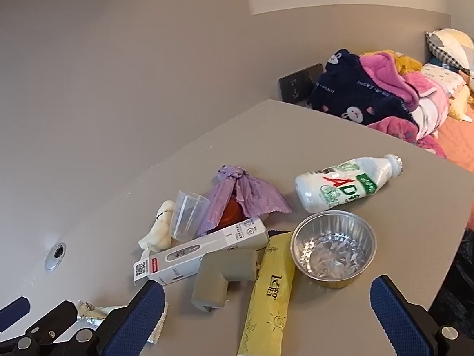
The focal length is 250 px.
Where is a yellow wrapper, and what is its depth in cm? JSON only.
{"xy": [261, 343], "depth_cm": 19.4}
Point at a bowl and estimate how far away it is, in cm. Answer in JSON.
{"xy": [333, 245], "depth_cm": 26.8}
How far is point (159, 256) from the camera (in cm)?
26.6
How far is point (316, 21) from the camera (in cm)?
53.9
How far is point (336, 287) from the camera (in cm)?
23.1
